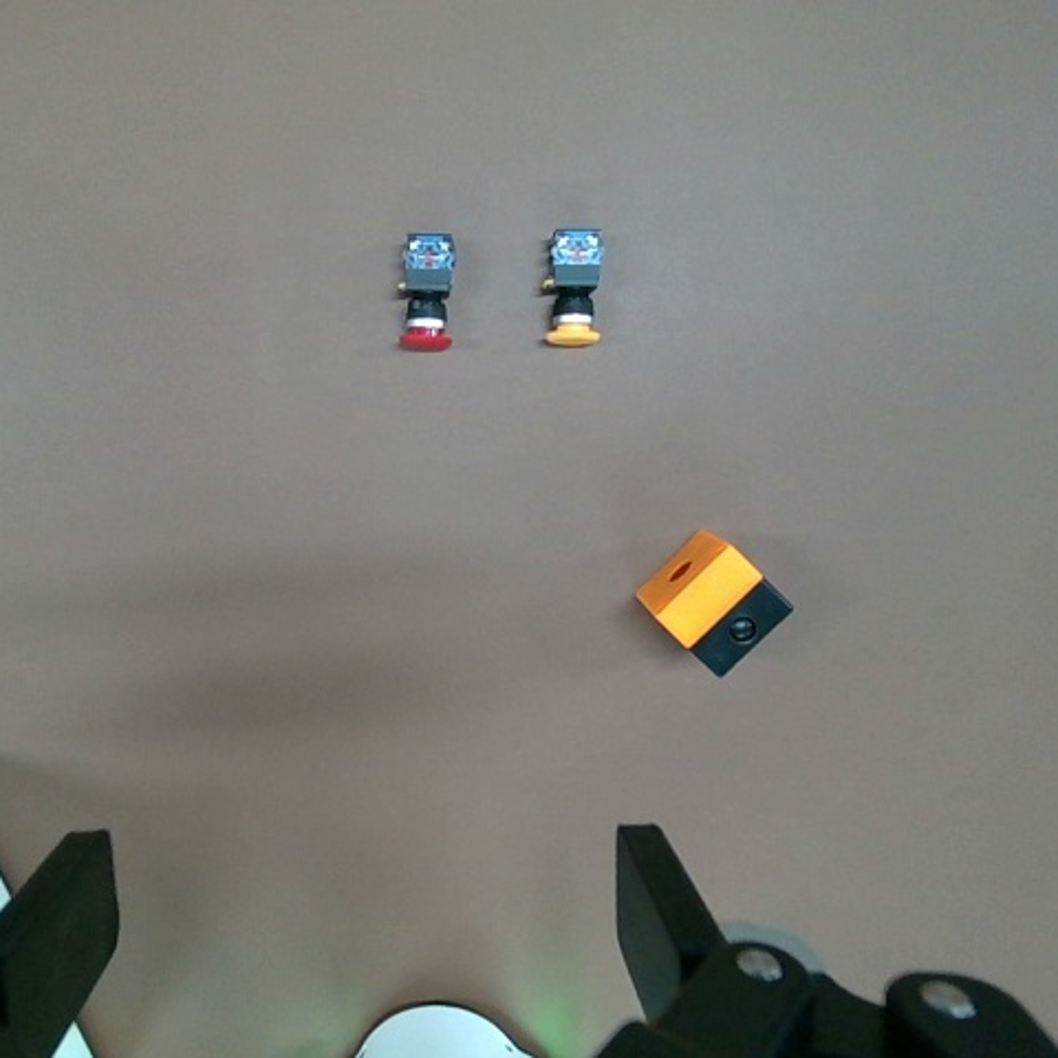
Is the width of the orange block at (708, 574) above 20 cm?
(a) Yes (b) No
(b) No
